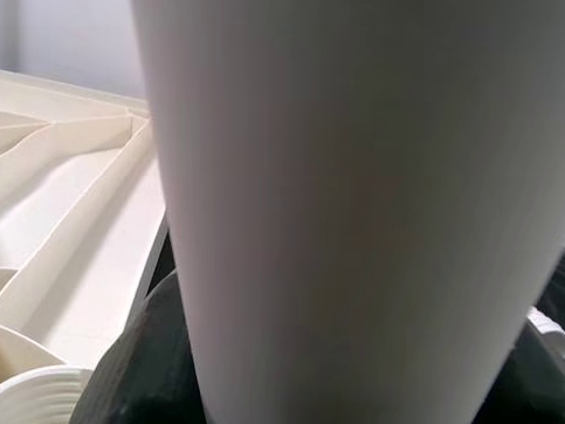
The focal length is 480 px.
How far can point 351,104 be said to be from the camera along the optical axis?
0.041 m

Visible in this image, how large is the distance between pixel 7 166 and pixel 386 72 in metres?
0.372

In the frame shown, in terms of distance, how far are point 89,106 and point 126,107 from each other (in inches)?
1.53

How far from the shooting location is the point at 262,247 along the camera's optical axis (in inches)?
1.96

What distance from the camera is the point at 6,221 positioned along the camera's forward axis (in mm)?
288

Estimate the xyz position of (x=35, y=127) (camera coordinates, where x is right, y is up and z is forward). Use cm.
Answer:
(-20.8, 7.1, 39.1)

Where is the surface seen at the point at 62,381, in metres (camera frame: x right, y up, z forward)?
(-0.071, -0.054, 0.148)

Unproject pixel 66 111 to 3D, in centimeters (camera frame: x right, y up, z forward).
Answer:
(-23.1, 10.7, 49.7)

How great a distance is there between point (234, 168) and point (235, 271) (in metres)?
0.013

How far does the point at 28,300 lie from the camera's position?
20.9cm

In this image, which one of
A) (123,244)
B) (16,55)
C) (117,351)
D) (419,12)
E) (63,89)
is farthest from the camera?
(16,55)

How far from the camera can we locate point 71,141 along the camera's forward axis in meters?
0.424

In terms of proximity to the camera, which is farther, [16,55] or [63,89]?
[16,55]

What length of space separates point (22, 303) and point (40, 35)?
0.507m

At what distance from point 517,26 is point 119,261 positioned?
0.814ft

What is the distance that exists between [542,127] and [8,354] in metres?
0.175

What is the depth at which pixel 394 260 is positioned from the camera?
48mm

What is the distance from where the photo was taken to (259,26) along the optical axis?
0.131 ft

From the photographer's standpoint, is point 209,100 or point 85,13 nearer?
point 209,100

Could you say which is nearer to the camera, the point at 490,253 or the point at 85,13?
the point at 490,253

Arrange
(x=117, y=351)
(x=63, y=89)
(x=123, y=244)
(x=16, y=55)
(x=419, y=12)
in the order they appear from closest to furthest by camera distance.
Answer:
1. (x=419, y=12)
2. (x=117, y=351)
3. (x=123, y=244)
4. (x=63, y=89)
5. (x=16, y=55)

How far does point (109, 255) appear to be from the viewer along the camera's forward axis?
26.2 centimetres

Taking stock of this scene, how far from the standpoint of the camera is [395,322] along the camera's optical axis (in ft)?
0.171
